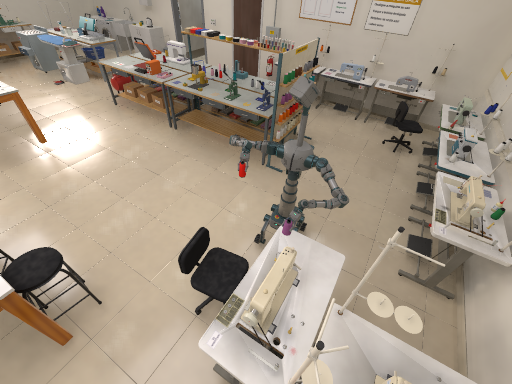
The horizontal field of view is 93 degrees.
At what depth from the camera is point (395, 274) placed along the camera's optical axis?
8.583 feet

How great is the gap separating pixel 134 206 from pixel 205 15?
5.863 m

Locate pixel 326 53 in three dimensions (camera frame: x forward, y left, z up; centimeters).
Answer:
(533.4, -154.9, 304.2)

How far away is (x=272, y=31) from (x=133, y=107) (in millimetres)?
3599

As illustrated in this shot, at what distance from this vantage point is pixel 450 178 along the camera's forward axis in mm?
2667

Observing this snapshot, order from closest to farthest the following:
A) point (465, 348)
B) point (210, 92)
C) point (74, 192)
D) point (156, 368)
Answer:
point (156, 368)
point (465, 348)
point (74, 192)
point (210, 92)

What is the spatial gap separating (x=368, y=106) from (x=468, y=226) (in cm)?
417.1

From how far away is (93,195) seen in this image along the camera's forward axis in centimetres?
322.5

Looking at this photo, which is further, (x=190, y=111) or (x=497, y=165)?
(x=190, y=111)

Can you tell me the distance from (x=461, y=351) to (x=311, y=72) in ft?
12.606

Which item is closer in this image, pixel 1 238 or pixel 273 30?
pixel 1 238

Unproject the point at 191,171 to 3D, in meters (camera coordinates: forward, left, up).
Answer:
(3.710, 0.986, 0.313)

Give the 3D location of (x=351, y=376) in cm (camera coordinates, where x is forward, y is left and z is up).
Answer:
(130.3, -51.2, -99.0)

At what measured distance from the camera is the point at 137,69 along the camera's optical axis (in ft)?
14.287

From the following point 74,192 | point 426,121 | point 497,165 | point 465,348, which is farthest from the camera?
point 426,121

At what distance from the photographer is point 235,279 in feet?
6.517

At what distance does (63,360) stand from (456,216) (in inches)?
138.47

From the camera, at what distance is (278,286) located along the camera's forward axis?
1.409 meters

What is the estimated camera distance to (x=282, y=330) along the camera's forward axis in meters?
1.450

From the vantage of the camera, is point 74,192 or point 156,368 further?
point 74,192

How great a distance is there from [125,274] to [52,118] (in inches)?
160.33

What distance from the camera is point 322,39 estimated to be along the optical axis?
5310 millimetres

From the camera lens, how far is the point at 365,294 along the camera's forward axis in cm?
243.4
